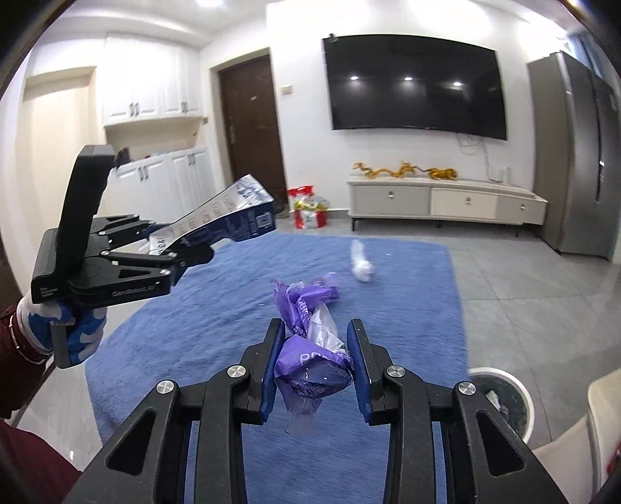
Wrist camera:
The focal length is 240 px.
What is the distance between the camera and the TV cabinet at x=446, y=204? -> 1.60 m
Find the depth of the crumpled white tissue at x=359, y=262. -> 0.42 m
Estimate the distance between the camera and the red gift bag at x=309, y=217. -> 2.02 m
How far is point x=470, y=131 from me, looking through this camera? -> 1.44 m
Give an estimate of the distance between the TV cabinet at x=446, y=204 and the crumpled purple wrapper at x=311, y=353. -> 1.88 m
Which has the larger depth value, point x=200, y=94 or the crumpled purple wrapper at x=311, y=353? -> point x=200, y=94
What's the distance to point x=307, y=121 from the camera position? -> 1.81 m
